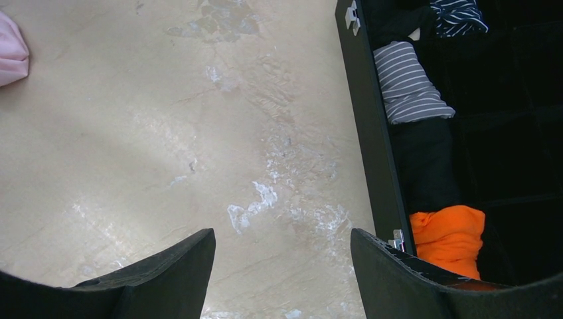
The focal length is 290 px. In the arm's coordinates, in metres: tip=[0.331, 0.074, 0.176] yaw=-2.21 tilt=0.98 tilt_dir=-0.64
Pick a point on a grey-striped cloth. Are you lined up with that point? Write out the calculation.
Grey-striped cloth: at (413, 101)
Where the gripper would land, going straight down: (282, 235)
Offset right in the image ≈ 0.129 m
Offset up in the image ≈ 0.125 m
Image right, in the arm's axes = (cos(yaw), sin(yaw)) = (cos(-2.21), sin(-2.21)) = (-0.597, -0.803)
Image up, in the arm's axes = (-sin(yaw), cos(yaw)) = (0.803, -0.597)
Move = offset right · image right + offset up · image up = 0.129 · (-0.597, -0.803) + 0.125 · (0.803, -0.597) = (0.023, -0.178) m
New position = tip + move = (0.331, 0.074) + (0.023, -0.178) = (0.354, -0.104) m
Distance to move = √(0.023² + (-0.178)²) = 0.179 m
Lined up (within 0.02 m)? 0.179 ≥ 0.02, so no
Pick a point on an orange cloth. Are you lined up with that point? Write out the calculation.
Orange cloth: at (446, 229)
Where the gripper would land, going straight down: (282, 235)
Offset right in the image ≈ 0.144 m
Offset up in the image ≈ 0.002 m
Image right, in the arm's axes = (cos(yaw), sin(yaw)) = (cos(-2.21), sin(-2.21)) = (-0.597, -0.803)
Image up, in the arm's axes = (-sin(yaw), cos(yaw)) = (0.803, -0.597)
Move = offset right · image right + offset up · image up = 0.144 · (-0.597, -0.803) + 0.002 · (0.803, -0.597) = (-0.084, -0.117) m
New position = tip + move = (0.331, 0.074) + (-0.084, -0.117) = (0.247, -0.043) m
Distance to move = √((-0.084)² + (-0.117)²) = 0.144 m
Lined up (within 0.02 m)? 0.144 ≥ 0.02, so no
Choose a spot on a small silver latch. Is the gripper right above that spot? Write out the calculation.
Small silver latch: at (352, 20)
Where the gripper would land, going straight down: (282, 235)
Offset right in the image ≈ 0.071 m
Offset up in the image ≈ 0.205 m
Image right, in the arm's axes = (cos(yaw), sin(yaw)) = (cos(-2.21), sin(-2.21)) = (-0.597, -0.803)
Image up, in the arm's axes = (-sin(yaw), cos(yaw)) = (0.803, -0.597)
Move = offset right · image right + offset up · image up = 0.071 · (-0.597, -0.803) + 0.205 · (0.803, -0.597) = (0.122, -0.179) m
New position = tip + move = (0.331, 0.074) + (0.122, -0.179) = (0.453, -0.105) m
Distance to move = √(0.122² + (-0.179)²) = 0.217 m
Lined up (within 0.02 m)? 0.217 ≥ 0.02, so no
